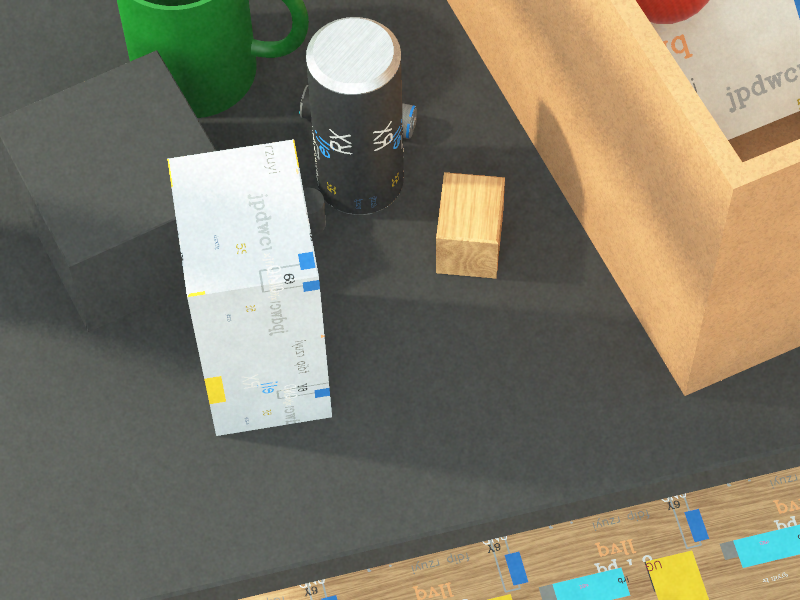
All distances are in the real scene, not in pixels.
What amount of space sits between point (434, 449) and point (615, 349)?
12.4cm

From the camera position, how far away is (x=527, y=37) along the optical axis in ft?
3.928

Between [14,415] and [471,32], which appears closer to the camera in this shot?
[14,415]

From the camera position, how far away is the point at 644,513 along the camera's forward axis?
1.851 meters

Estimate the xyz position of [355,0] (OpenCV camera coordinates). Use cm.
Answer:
(-2.9, -19.4, 132.5)

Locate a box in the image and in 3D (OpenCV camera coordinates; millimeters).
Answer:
(252, 285), at (-74, -7, 1034)

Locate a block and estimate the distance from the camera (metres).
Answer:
(470, 225), 1.189 metres

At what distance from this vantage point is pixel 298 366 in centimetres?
111.6

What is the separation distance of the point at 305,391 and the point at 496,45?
0.866ft

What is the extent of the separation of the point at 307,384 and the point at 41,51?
1.056 ft

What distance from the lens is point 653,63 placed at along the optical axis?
1.026 meters

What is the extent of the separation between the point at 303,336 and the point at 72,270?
14.8cm

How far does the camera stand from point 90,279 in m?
1.161

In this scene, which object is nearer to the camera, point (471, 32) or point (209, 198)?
point (209, 198)

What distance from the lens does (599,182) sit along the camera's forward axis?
1.176 m

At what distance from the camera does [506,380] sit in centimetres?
118.7

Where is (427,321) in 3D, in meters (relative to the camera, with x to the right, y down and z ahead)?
(0.016, 0.013, 1.207)

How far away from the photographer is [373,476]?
115.8 centimetres

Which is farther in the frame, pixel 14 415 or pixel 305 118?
pixel 305 118
